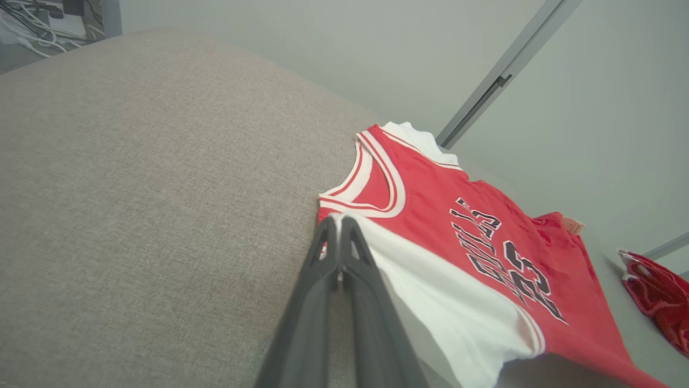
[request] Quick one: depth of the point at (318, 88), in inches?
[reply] approx. 17.8 in
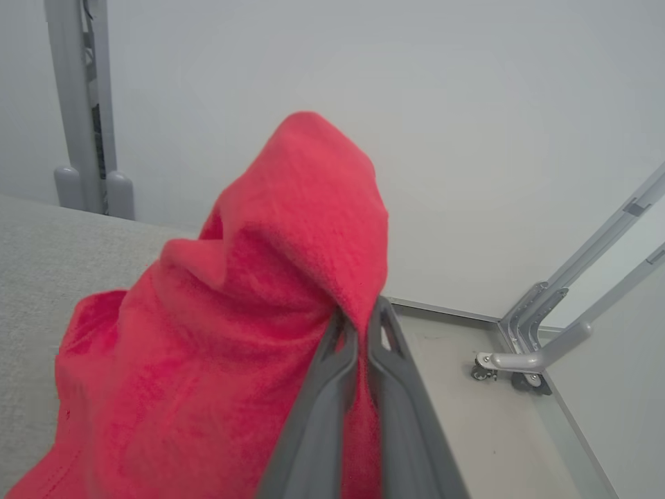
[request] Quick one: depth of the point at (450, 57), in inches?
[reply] approx. 20.6 in
